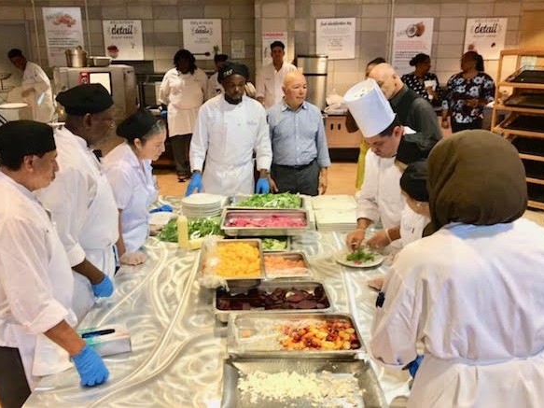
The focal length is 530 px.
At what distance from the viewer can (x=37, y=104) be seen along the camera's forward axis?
5.36m

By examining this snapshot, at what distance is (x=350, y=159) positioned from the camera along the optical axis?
785 centimetres

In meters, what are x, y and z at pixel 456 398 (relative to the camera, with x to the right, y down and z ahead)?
(0.45, 0.48, 1.30)

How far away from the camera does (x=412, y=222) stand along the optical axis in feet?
6.84

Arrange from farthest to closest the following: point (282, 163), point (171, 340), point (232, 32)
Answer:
point (232, 32) → point (282, 163) → point (171, 340)

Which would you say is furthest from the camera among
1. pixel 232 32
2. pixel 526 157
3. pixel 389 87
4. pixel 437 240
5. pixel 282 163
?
pixel 232 32

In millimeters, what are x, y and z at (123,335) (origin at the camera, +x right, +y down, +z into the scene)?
(-490, 435, 1734)

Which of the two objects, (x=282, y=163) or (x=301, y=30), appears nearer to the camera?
(x=282, y=163)

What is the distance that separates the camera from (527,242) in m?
1.24

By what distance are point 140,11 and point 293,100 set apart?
4639 mm

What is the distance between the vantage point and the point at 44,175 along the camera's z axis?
1.68 meters

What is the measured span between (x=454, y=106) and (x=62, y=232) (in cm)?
543

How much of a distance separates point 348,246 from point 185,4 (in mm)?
6097

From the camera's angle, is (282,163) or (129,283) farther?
(282,163)

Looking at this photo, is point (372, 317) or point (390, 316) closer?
point (390, 316)

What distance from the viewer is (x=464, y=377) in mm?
1286

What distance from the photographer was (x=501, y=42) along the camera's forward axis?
24.6 ft

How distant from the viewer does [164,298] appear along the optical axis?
210 cm

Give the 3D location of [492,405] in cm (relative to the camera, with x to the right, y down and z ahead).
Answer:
(54, 50, 130)

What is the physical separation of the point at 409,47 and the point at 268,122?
4.30 metres

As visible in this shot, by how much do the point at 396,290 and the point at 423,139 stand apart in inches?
45.1

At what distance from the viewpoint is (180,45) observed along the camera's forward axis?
7669mm

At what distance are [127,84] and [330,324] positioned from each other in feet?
17.9
